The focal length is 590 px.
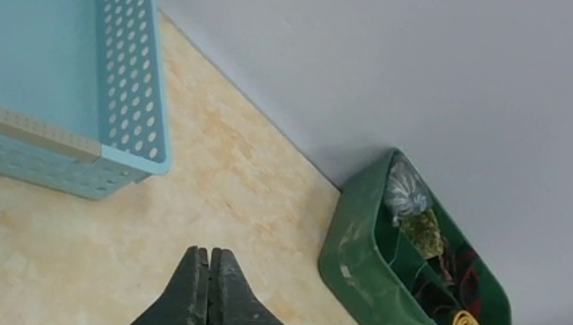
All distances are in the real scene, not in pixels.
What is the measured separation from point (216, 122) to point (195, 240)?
167 millimetres

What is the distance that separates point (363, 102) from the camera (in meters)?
0.769

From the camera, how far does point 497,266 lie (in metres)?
0.933

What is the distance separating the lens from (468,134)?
0.782 metres

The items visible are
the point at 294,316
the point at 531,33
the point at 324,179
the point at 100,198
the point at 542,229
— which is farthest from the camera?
the point at 542,229

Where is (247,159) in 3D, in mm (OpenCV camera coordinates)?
(-47, -4, 679)

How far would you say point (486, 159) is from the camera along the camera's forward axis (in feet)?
2.631

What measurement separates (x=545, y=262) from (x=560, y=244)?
42 mm

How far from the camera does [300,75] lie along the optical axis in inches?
29.69

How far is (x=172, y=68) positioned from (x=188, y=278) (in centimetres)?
55.3

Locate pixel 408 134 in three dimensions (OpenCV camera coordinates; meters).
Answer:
(0.155, -0.035, 0.793)

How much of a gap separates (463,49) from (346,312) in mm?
332

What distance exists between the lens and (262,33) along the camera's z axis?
2.368 ft

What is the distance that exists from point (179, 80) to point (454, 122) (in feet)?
1.160

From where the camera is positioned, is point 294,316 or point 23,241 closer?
point 23,241

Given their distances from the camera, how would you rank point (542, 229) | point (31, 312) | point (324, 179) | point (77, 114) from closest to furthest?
point (31, 312)
point (77, 114)
point (324, 179)
point (542, 229)

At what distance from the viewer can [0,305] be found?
14.39 inches

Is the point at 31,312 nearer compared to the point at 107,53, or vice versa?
the point at 31,312

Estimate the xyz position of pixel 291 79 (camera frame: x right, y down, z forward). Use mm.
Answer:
(4, -106, 759)

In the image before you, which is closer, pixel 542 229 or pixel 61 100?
pixel 61 100

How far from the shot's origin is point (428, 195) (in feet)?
2.668

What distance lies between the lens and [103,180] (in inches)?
17.20

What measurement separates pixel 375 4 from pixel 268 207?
0.846 ft
